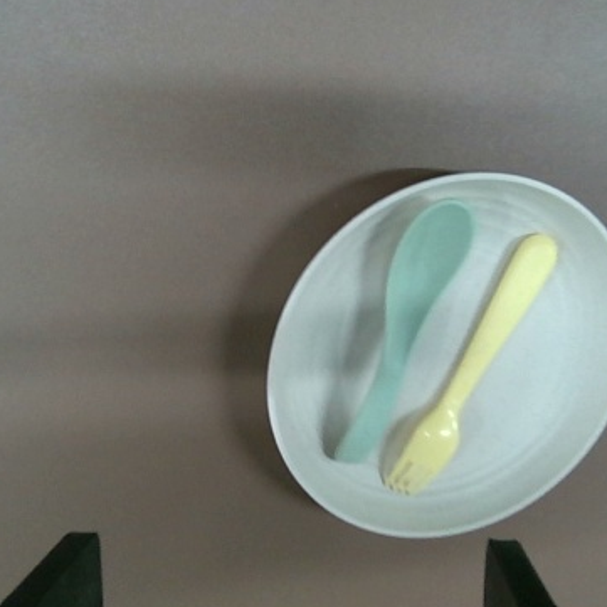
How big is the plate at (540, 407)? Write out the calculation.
Physical size ~ 20.0 cm
Edges: (310, 495), (590, 214)
Size in pixels = sqrt((590 - 310)**2 + (495 - 214)**2) = 397 px
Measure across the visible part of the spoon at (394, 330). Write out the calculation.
Physical size ~ 15.1 cm
Edges: (336, 460), (454, 200)
Size in pixels = sqrt((454 - 336)**2 + (460 - 200)**2) = 286 px
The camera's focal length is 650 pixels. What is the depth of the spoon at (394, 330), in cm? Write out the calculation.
Distance from the camera = focal length * physical size / size in pixels = 650 * 15.1 / 286 = 34.3 cm
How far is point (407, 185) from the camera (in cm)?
32.0
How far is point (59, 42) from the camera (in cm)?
25.9
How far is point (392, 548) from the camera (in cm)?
39.7
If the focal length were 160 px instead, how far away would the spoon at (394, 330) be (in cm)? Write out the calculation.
Distance from the camera = focal length * physical size / size in pixels = 160 * 15.1 / 286 = 8.4 cm
